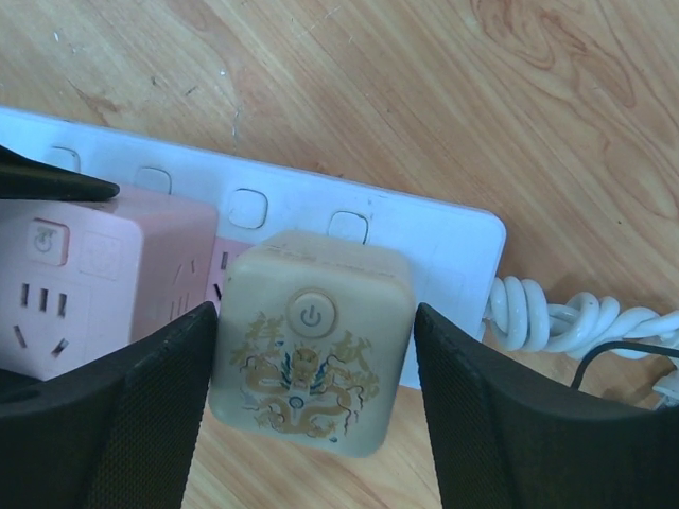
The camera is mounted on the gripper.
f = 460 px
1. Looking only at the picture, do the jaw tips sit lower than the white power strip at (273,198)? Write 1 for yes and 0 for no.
1
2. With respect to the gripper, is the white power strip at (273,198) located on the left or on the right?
left
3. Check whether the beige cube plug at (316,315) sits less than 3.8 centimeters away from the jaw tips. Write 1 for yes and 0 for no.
1
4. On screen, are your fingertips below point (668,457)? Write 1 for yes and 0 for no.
0
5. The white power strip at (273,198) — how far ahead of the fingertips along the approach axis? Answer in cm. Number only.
5.4
